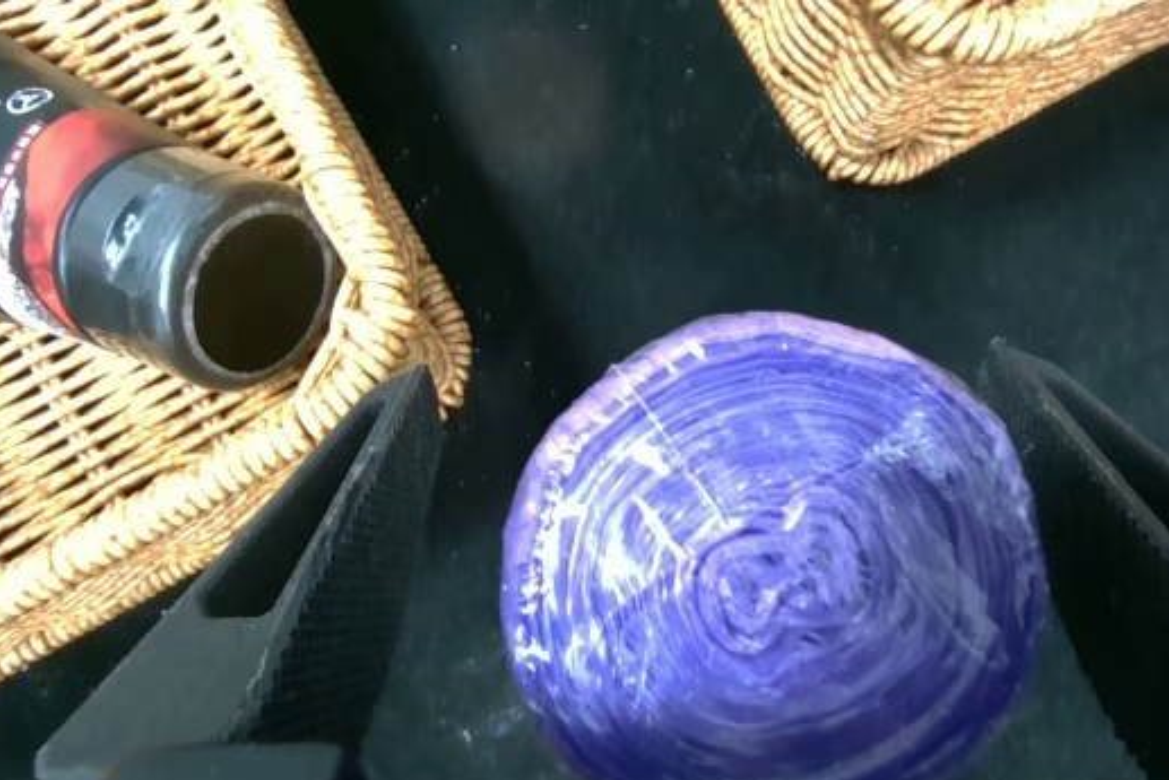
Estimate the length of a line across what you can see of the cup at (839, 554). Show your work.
Physical span: about 6.3 cm
Edges: (502, 560), (1040, 552)
Apparent span = sqrt((1040 - 502)^2 + (560 - 552)^2) = 538 px
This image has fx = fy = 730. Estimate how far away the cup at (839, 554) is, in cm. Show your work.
Distance = focal length * physical span / apparent span = 730 * 6.3 / 538 = 8.5 cm
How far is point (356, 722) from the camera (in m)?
0.086
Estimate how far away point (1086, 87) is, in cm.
21.0
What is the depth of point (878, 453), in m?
0.084
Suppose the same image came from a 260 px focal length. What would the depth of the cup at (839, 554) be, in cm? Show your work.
Distance = focal length * physical span / apparent span = 260 * 6.3 / 538 = 3.0 cm
